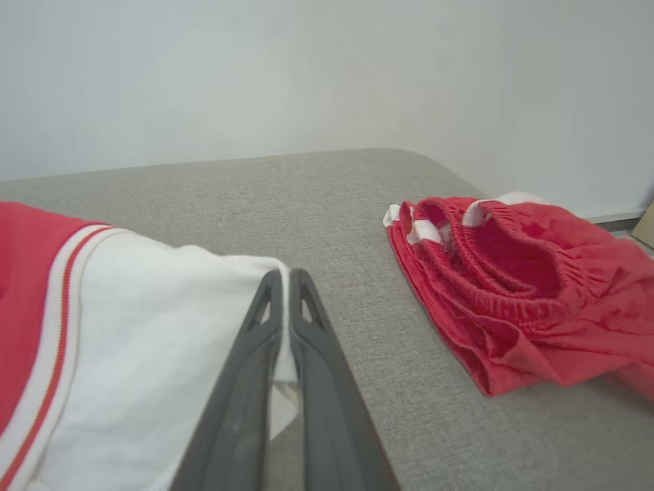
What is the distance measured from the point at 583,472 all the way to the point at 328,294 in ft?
0.463

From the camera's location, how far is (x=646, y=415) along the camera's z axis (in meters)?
0.160

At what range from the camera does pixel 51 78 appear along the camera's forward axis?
1.398ft

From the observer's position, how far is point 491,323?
162mm

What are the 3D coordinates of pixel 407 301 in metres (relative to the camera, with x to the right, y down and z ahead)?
(0.048, 0.034, 0.203)

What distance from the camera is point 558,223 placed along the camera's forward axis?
22.6 centimetres

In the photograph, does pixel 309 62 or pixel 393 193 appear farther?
pixel 309 62

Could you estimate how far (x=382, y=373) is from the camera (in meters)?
0.163

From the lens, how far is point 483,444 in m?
0.142

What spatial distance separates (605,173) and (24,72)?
1.103 metres

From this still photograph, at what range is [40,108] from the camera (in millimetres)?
438

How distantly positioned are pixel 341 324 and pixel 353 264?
5.4cm

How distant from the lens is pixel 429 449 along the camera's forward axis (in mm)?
138

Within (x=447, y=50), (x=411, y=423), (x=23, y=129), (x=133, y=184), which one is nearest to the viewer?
(x=411, y=423)

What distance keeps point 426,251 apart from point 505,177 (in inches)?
23.94

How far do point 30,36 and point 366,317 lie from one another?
549 millimetres

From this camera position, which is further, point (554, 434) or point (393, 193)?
point (393, 193)

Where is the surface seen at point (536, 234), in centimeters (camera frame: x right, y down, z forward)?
(12.8, -0.7, 21.4)

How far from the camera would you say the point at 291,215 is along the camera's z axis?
0.270 m

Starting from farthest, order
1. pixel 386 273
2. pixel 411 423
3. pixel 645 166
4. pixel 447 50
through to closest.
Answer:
pixel 645 166, pixel 447 50, pixel 386 273, pixel 411 423

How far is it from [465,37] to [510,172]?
0.291 meters

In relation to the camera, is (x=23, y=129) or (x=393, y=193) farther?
(x=23, y=129)

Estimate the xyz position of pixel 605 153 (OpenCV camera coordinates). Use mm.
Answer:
(601, -199, 766)
